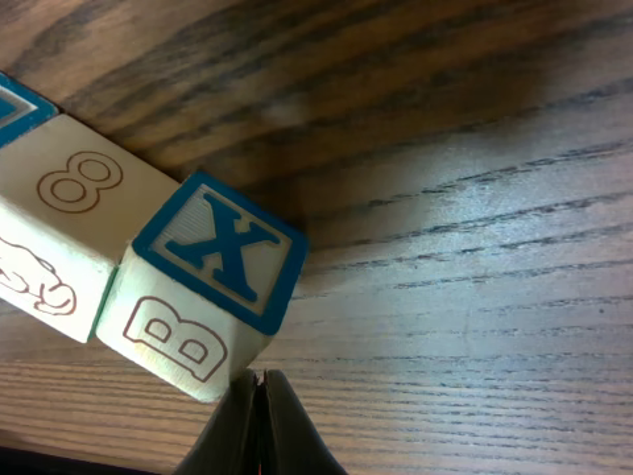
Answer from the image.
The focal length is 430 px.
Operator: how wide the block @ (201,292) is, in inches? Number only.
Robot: 1.2
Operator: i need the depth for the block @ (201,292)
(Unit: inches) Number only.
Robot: 3.0
